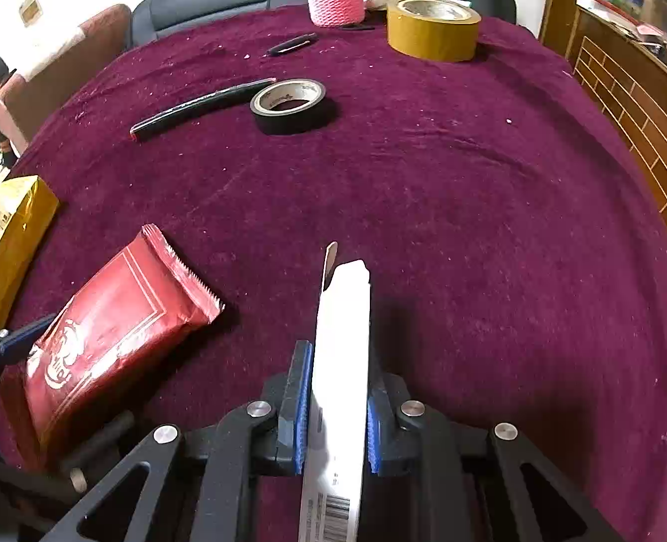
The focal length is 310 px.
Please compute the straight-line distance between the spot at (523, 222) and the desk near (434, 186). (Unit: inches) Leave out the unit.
2.3

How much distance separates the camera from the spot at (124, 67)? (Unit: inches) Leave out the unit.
15.3

